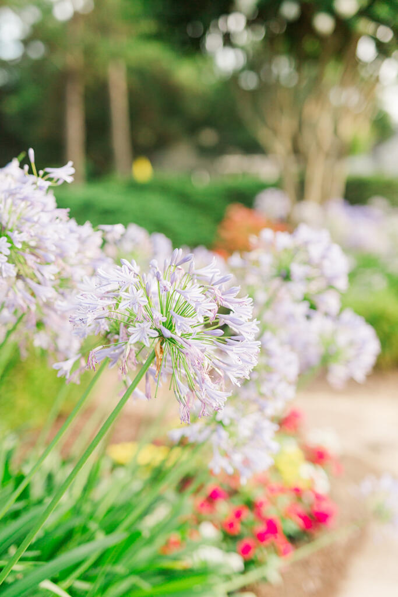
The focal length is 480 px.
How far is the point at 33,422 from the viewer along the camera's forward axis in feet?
12.2

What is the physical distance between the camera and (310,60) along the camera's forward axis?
10086mm

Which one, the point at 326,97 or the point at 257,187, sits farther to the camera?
the point at 257,187

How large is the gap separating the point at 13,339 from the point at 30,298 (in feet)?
1.36

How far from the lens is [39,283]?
4.43 ft

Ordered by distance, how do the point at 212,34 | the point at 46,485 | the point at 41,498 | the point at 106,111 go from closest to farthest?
the point at 41,498
the point at 46,485
the point at 212,34
the point at 106,111

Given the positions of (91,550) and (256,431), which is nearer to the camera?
(91,550)

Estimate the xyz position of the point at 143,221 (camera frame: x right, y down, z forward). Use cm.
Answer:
(-115, -159, 1007)

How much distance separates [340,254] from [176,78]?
26.1m

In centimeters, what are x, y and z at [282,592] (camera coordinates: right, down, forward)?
(44, 155, 256)

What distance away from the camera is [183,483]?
11.2 feet

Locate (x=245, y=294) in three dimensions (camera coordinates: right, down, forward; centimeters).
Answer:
(17, -2, 177)

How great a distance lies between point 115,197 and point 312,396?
608cm

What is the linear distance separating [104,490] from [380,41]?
26.3 feet

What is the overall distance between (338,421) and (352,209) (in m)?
8.13

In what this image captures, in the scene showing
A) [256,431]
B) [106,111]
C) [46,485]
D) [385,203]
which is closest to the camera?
[256,431]

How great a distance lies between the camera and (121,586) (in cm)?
163

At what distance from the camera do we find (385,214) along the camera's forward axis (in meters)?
12.8

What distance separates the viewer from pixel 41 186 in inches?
50.6

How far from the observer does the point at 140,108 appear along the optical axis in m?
27.0

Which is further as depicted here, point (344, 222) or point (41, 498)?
point (344, 222)

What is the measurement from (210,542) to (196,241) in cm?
894

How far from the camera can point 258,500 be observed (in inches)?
117
